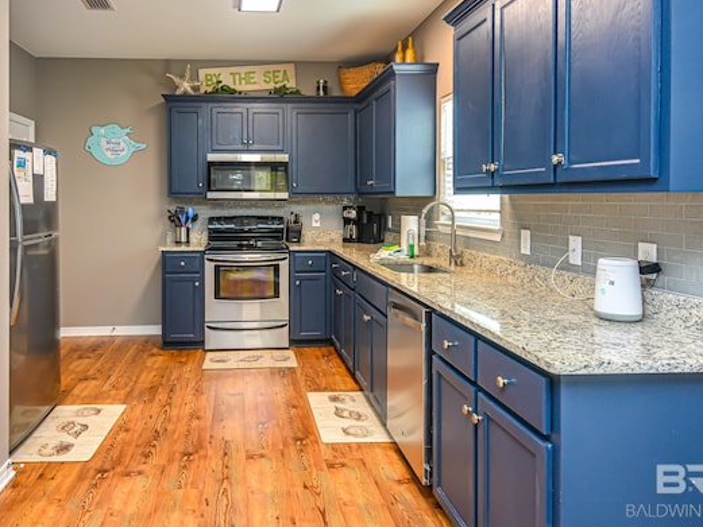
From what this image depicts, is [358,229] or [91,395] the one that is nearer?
[91,395]

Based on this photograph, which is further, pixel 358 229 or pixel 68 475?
pixel 358 229

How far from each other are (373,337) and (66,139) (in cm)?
400

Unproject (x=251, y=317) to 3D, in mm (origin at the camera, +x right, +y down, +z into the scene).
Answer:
(-853, 461, 5998)

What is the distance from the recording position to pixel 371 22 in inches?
205

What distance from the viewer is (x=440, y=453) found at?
2715 mm

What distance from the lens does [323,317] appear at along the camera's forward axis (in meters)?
6.12

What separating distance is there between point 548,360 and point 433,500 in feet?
4.94

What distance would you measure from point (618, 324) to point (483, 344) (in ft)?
1.42

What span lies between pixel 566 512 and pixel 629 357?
0.40m

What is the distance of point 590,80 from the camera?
6.83 ft

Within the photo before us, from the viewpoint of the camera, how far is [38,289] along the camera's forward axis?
388 cm

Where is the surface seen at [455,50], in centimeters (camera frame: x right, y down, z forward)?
(50, -103, 337)

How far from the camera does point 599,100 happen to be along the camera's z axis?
2023 mm

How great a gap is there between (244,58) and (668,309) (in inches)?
205

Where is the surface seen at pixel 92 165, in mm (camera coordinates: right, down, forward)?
(-2421, -920, 6567)

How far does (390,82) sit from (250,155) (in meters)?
1.77

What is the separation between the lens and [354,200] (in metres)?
6.89

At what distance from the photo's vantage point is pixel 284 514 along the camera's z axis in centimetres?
286

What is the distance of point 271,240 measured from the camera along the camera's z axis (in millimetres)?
6572

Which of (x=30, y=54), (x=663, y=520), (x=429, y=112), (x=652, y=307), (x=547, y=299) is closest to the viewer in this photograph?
(x=663, y=520)

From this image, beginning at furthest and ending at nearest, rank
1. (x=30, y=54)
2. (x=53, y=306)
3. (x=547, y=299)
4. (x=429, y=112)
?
1. (x=30, y=54)
2. (x=429, y=112)
3. (x=53, y=306)
4. (x=547, y=299)
